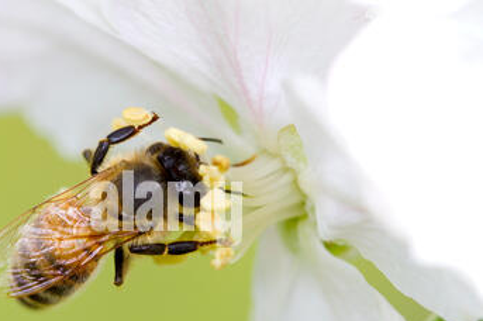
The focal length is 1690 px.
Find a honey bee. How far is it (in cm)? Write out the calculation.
Location: (71, 227)
Edge pixels: (0, 286), (214, 140)
Apparent size = sqrt((214 - 0)^2 + (286 - 140)^2) = 259 px
Physical size ≈ 1.4 cm
Depth = focal length * physical size / apparent size = 1690 * 1.4 / 259 = 9.1 cm
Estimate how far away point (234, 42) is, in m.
0.09
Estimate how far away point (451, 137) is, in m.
0.08
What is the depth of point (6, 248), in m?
0.09
